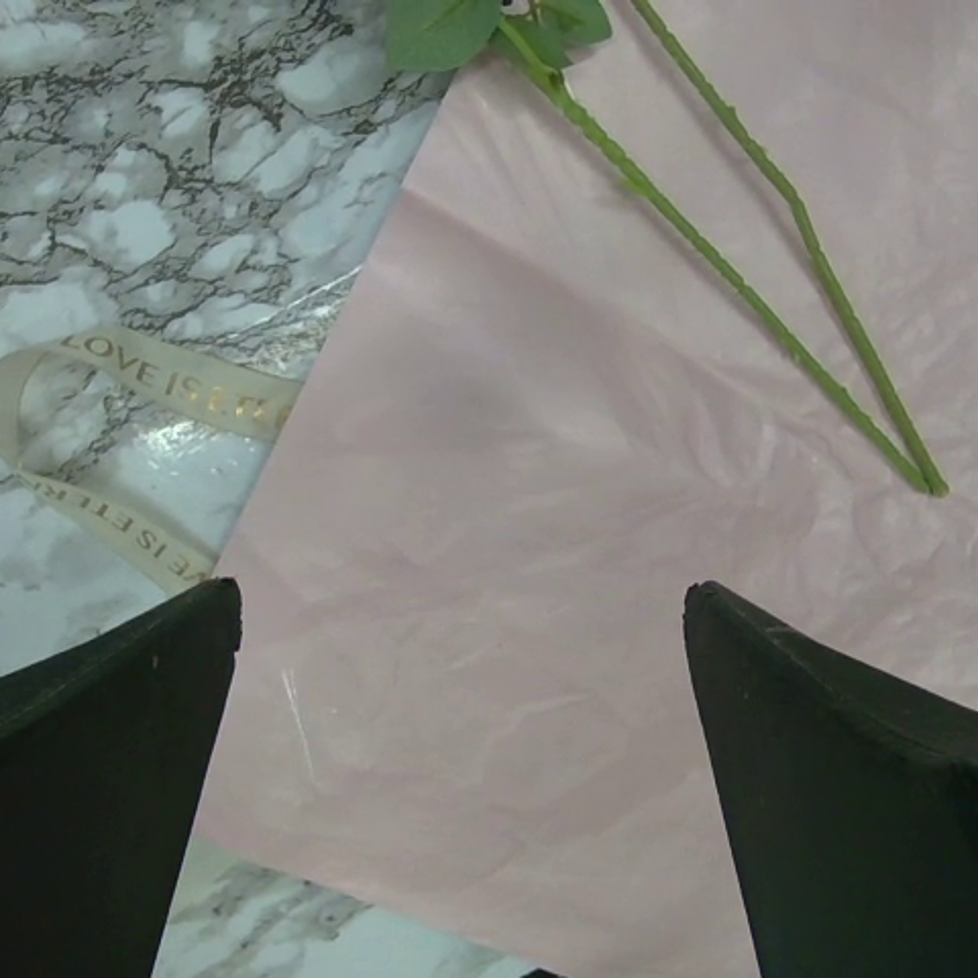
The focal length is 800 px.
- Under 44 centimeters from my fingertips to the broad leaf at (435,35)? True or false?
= True.
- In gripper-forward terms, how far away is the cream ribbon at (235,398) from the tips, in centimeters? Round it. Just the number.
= 14
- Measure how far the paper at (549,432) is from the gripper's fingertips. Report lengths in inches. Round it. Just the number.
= 7
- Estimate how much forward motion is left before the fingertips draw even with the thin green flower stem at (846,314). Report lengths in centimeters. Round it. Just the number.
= 18
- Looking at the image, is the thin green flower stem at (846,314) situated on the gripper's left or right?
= right
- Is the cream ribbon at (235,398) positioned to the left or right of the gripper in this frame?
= left
